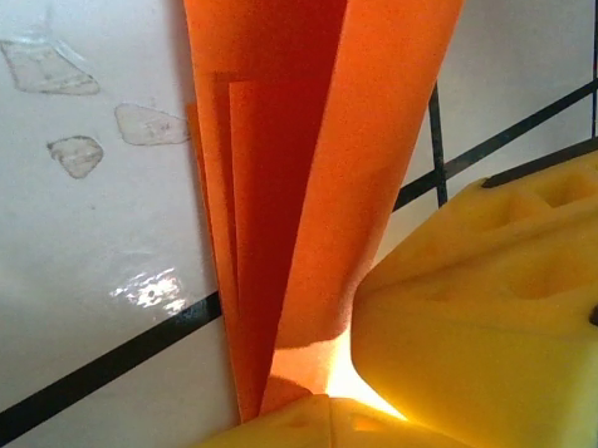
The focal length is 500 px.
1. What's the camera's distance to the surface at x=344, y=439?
7.2 cm
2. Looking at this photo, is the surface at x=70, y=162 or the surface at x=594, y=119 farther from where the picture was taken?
the surface at x=594, y=119
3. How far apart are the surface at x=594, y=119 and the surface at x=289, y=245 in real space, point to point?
15.4 cm
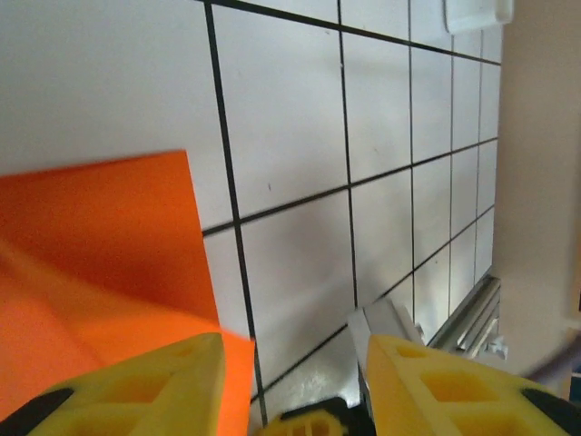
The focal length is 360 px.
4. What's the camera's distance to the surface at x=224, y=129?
16.7 cm
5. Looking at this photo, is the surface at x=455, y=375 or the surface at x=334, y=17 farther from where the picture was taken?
the surface at x=334, y=17
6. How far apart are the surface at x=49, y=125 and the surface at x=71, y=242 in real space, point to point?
3.9 cm
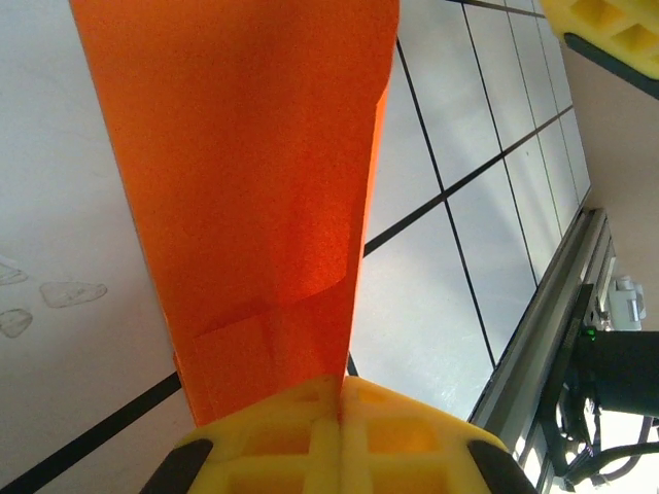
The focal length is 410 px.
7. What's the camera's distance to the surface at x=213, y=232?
10.0 cm
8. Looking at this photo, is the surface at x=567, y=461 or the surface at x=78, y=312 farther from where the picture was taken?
the surface at x=567, y=461
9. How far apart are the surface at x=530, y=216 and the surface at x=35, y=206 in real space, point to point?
30.8 cm
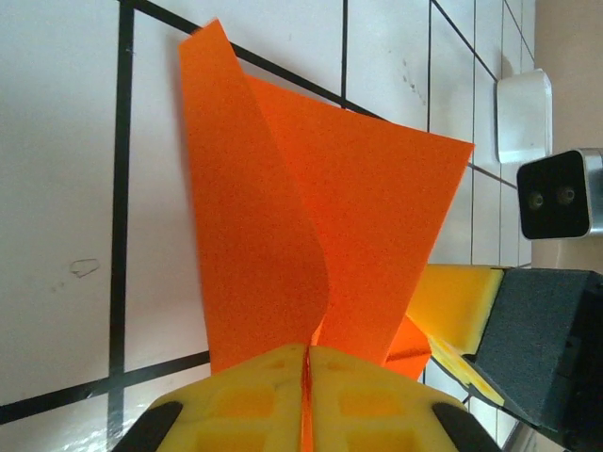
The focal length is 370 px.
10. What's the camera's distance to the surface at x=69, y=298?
8.7 cm
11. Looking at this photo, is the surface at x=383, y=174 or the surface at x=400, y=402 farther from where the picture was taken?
the surface at x=383, y=174
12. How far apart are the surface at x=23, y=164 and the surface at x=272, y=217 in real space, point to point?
5.8 cm
